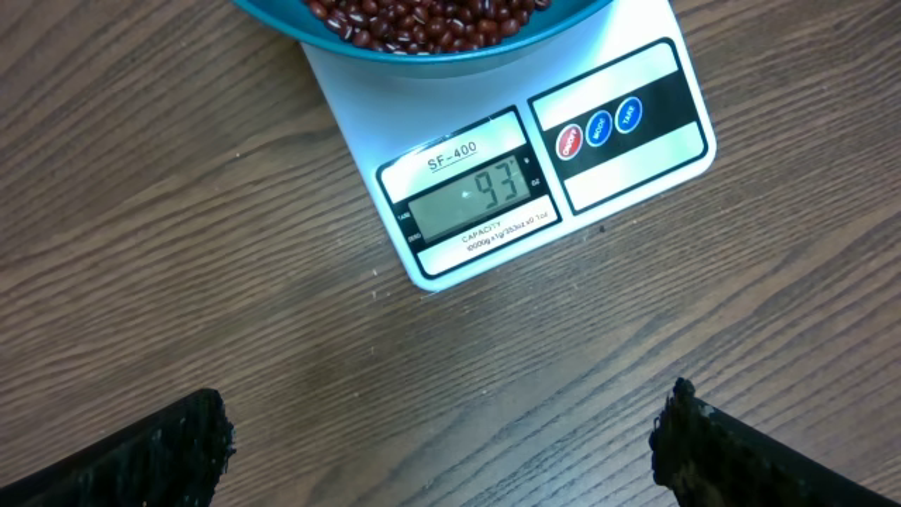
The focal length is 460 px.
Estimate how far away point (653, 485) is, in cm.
23.1
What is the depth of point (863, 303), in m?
0.225
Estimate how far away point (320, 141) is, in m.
0.221
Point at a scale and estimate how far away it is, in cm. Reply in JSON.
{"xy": [504, 154], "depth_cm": 20.2}
